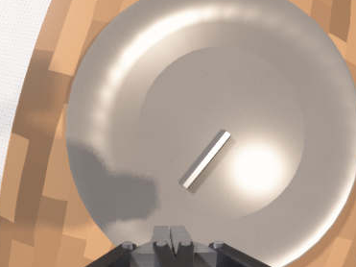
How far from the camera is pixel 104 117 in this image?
202mm

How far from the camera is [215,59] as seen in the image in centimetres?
21.7

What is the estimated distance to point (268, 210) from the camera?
8.64 inches

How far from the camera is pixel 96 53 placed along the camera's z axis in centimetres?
19.3

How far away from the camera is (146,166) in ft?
0.70

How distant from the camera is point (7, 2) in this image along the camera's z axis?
973mm

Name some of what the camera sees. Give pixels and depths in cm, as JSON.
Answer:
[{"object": "plate", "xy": [204, 89], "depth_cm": 21.6}]

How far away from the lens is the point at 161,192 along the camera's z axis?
0.21 m

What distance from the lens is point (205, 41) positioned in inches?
8.44

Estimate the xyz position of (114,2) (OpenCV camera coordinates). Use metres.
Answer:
(-0.049, -0.107, 0.214)
